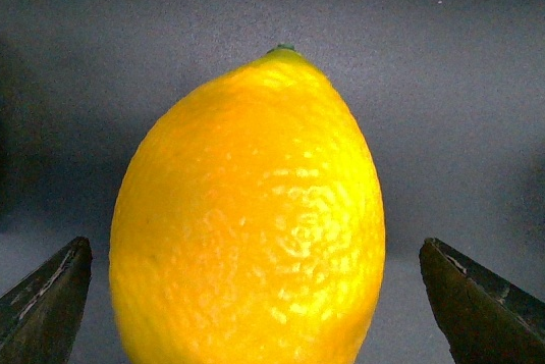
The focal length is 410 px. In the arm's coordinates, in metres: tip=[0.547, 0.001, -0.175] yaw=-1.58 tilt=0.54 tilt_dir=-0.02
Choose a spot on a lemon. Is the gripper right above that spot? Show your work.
Lemon: at (251, 229)
Spot straight below the gripper: (251, 253)
Offset right in the picture ≈ -0.003 m
Offset up in the picture ≈ 0.011 m
Picture right, in the arm's axes = (cos(yaw), sin(yaw)) = (cos(-1.58), sin(-1.58)) = (-0.009, -1.000)
Picture up, in the arm's axes = (-sin(yaw), cos(yaw)) = (1.000, -0.009)
Move = offset right × picture right + offset up × picture up = -0.003 × (-0.009, -1.000) + 0.011 × (1.000, -0.009) = (0.011, 0.003) m
Goal = tip + move = (0.547, 0.001) + (0.011, 0.003) = (0.558, 0.004) m
Distance to move = √(0.011² + 0.003²) = 0.011 m
Lined up (within 0.02 m)? 0.011 < 0.02, so yes
